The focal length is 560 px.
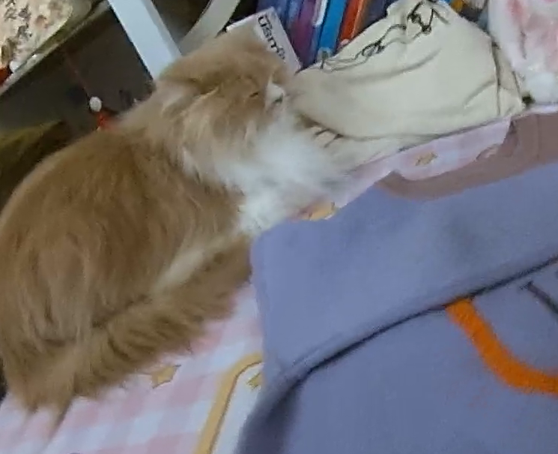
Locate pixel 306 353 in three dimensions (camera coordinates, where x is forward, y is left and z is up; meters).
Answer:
(0.299, -0.015, -0.069)

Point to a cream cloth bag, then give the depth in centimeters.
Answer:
(413, 69), 55.6 centimeters

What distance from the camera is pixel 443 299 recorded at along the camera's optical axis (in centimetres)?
28.6

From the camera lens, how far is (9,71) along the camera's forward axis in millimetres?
776

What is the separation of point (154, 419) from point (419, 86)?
15.76 inches

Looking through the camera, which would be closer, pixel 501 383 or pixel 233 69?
pixel 501 383

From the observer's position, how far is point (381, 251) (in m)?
0.363

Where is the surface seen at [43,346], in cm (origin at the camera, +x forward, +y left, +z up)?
(44.7, 20.6, -9.2)

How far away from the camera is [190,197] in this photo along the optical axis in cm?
48.5

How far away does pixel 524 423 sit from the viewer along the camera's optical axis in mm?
197

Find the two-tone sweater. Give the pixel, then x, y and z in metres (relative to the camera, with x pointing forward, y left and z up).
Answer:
(517, 407), at (0.205, -0.097, -0.072)

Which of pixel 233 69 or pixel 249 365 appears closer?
pixel 249 365

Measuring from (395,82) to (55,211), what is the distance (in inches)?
13.81

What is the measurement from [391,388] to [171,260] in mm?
252

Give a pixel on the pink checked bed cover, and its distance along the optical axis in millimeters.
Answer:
(129, 439), 342 millimeters

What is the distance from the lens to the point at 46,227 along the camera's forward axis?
0.455 meters

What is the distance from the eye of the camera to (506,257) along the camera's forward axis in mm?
290

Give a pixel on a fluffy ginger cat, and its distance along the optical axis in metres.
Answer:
(129, 236), 0.456 metres

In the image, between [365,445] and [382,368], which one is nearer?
[365,445]

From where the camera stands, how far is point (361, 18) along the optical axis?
0.629 m

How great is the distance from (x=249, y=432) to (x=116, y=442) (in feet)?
0.443
